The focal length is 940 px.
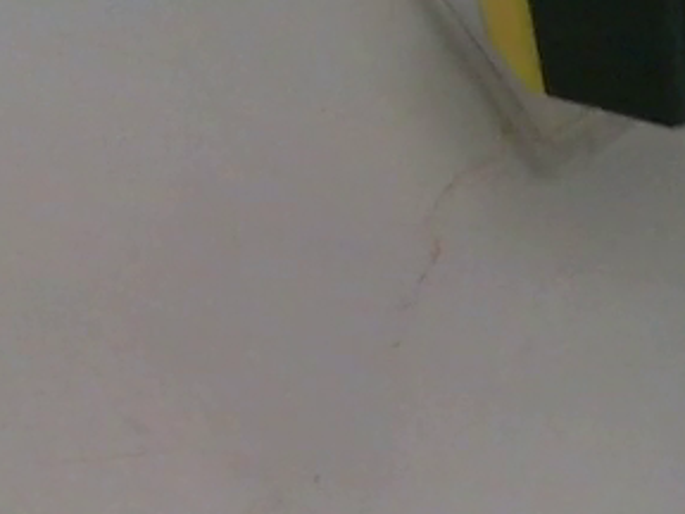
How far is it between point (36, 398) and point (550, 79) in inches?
5.45

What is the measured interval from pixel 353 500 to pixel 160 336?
2.28 inches

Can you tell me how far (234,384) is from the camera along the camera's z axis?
0.671 feet

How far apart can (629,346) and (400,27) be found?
11.2 centimetres

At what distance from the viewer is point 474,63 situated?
0.28 metres

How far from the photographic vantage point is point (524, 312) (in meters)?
0.26

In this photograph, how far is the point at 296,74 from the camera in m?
0.24

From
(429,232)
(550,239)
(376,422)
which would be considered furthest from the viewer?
(550,239)

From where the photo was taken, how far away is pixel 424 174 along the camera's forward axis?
25.7cm

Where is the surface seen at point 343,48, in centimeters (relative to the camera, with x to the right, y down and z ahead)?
(0.0, -5.4, 25.7)

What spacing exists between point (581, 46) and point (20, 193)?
0.419 ft

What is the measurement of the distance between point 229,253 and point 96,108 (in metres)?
0.04

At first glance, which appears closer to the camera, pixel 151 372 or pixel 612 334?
pixel 151 372

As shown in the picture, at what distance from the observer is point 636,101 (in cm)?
21.6

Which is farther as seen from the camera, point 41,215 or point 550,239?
point 550,239

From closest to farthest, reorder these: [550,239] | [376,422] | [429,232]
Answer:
[376,422], [429,232], [550,239]

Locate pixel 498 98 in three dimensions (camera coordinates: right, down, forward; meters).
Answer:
(0.044, -0.045, 0.283)

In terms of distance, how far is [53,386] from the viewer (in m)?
0.18

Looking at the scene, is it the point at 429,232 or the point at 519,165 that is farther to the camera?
the point at 519,165

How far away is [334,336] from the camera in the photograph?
0.732 feet

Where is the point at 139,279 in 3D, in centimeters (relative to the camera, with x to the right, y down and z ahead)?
(-4.4, 0.5, 20.1)

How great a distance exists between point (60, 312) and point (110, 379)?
17 millimetres

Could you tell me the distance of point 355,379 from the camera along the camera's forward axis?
0.22 meters
